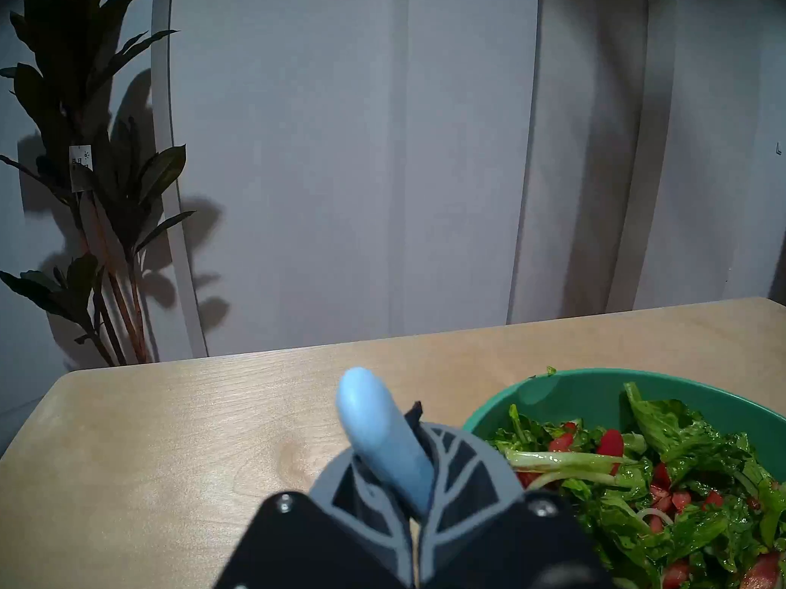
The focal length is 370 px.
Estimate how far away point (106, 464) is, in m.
0.24
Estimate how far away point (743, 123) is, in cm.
171.7
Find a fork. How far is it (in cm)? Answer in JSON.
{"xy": [389, 447], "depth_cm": 9.3}
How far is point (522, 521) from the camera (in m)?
0.07
